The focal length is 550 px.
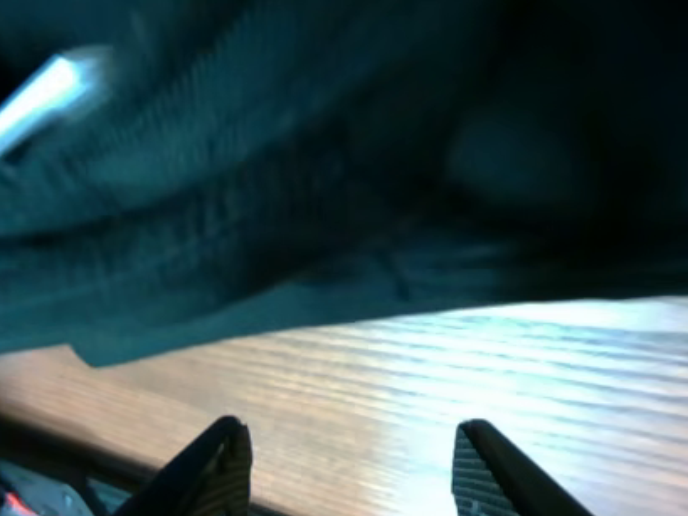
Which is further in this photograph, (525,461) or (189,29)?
(189,29)

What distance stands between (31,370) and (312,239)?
0.753 ft

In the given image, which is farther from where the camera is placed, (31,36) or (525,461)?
(31,36)

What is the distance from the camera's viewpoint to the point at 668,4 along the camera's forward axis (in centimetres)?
10.2

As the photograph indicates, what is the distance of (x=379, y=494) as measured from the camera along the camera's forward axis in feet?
0.834

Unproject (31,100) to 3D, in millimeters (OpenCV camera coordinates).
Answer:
(-99, -50, 171)

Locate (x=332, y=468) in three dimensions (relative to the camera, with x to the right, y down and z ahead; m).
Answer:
(-0.005, 0.097, 0.255)

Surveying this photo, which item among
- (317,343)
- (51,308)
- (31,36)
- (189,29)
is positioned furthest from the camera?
(51,308)

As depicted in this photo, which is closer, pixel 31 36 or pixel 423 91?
pixel 423 91

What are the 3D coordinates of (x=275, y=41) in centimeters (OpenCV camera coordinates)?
(-1.7, -5.3, 13.2)

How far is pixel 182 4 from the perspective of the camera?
13.6 cm

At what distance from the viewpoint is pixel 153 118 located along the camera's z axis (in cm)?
15.9

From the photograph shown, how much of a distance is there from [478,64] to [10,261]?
8.14 inches

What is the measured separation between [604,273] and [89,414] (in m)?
0.290

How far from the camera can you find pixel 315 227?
0.541ft

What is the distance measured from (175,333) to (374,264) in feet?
0.334

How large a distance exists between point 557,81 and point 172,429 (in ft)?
0.841

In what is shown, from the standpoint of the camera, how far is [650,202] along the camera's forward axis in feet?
0.416

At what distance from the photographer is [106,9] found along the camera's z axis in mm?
146

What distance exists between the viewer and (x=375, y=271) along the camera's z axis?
16.8cm

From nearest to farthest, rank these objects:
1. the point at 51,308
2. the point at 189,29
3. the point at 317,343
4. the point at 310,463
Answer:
the point at 189,29 → the point at 317,343 → the point at 51,308 → the point at 310,463

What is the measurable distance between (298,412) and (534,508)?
183mm

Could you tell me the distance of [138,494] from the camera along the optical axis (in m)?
0.066
